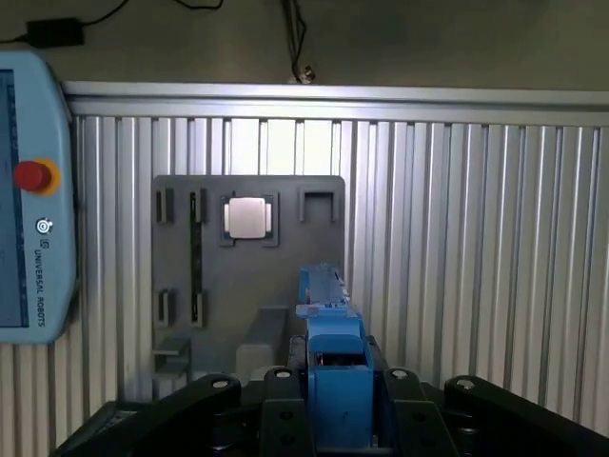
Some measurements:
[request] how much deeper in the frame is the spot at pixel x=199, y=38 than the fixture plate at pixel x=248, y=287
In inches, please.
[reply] Roughly 31.7 in.
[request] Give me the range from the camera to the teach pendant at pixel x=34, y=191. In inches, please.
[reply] Roughly 14.5 in.
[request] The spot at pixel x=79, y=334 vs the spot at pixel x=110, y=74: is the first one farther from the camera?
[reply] No.
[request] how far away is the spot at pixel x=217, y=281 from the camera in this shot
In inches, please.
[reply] Roughly 16.1 in.
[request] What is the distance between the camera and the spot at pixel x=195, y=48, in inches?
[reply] Roughly 47.9 in.
